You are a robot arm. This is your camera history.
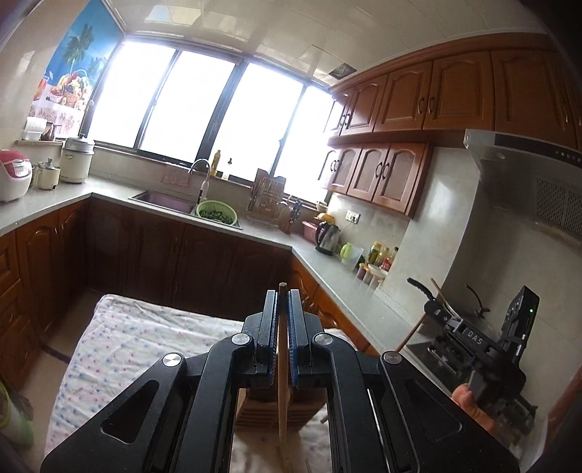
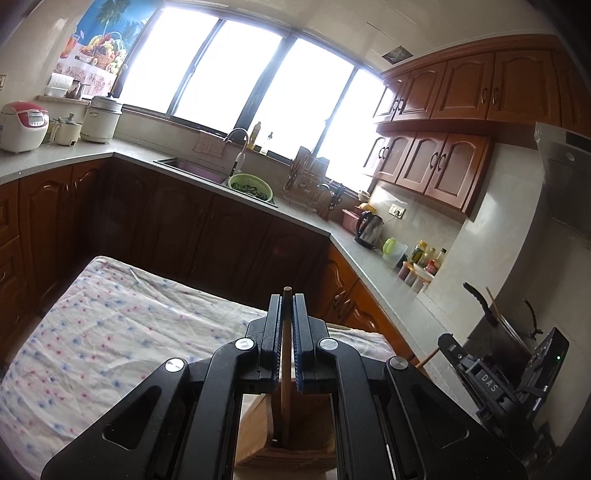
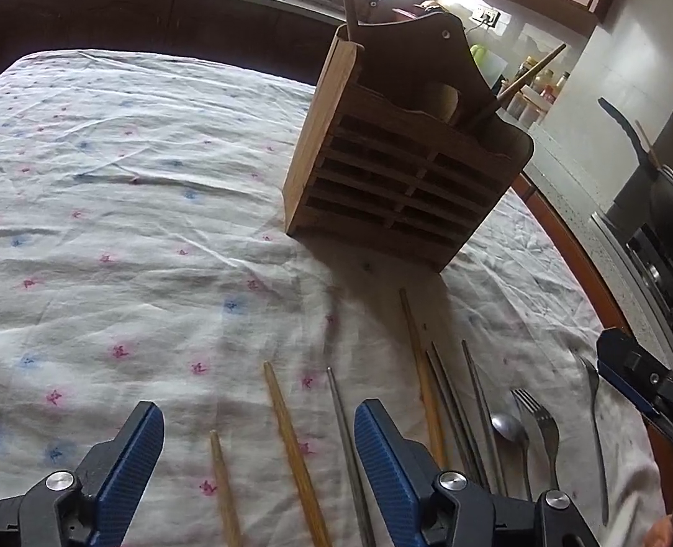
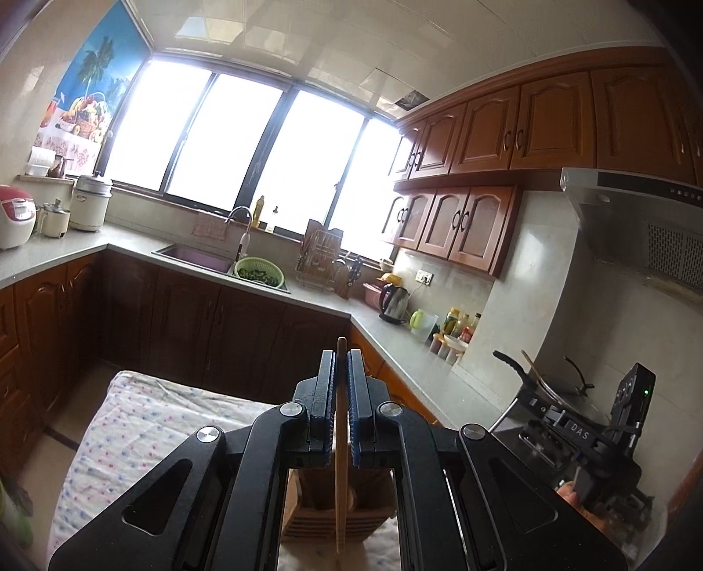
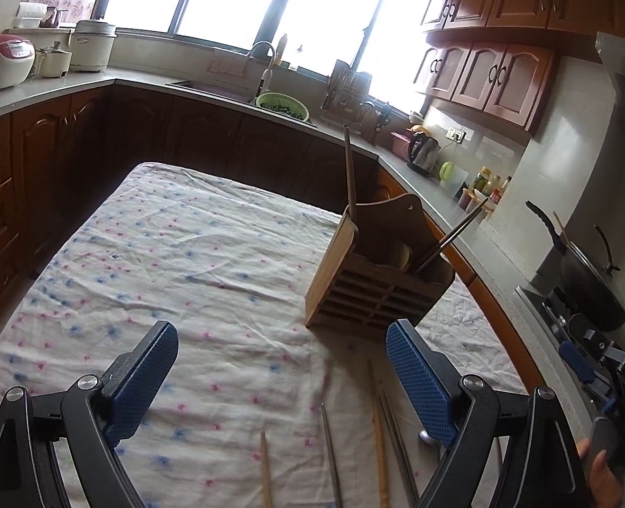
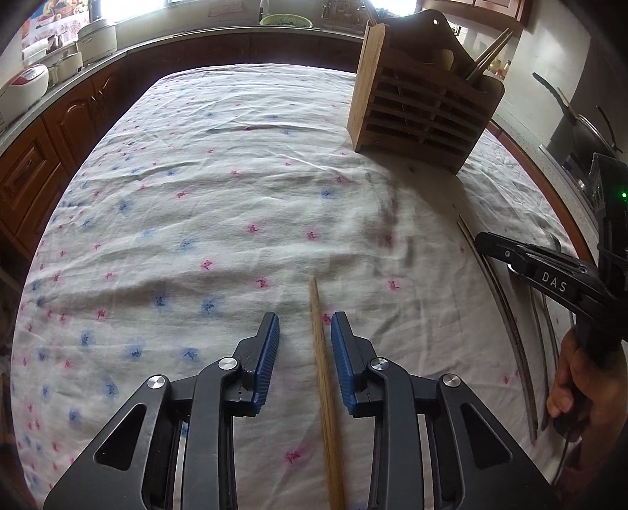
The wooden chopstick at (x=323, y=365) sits 0.12 m from the camera.
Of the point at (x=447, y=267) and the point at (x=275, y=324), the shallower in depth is the point at (x=275, y=324).
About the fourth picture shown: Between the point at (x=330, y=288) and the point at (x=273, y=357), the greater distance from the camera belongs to the point at (x=330, y=288).
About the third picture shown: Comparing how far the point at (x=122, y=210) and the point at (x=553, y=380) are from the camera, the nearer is the point at (x=122, y=210).
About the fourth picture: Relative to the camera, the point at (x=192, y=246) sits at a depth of 1.66 m.
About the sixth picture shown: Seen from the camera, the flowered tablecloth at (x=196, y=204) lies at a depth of 0.16 m.
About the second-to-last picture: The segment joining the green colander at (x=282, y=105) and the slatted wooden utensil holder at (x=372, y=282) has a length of 1.55 m.
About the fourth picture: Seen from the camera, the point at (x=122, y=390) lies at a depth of 0.40 m.
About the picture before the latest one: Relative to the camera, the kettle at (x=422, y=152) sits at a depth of 1.52 m.
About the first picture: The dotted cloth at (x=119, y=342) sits 0.36 m from the camera.
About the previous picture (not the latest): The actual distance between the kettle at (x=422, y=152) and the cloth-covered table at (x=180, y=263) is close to 1.53 m.
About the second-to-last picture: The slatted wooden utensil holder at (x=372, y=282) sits 0.32 m from the camera.
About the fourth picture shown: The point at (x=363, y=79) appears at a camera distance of 1.47 m.
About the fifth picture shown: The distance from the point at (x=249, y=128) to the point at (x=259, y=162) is 0.18 m.
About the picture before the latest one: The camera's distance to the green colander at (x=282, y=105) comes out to 1.56 m.
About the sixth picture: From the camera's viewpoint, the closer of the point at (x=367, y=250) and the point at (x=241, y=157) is the point at (x=367, y=250).
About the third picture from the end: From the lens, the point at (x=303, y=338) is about 1.46 m away.
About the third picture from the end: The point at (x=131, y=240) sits 1.24 m from the camera.
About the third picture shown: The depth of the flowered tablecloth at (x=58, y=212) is 0.19 m.
